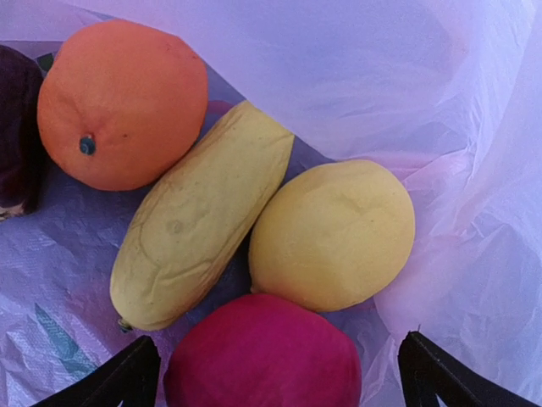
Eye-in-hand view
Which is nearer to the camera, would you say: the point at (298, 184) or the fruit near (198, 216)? The fruit near (198, 216).
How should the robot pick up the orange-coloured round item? Grip its sides gently, without squeezing hard.
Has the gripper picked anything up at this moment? No, its open fingers aren't clearly gripping anything.
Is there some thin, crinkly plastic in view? Yes, thin crinkled plastic with a purplish tint surrounds the items.
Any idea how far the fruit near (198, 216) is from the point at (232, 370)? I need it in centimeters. About 5.2cm.
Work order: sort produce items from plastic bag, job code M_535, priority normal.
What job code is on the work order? M_535
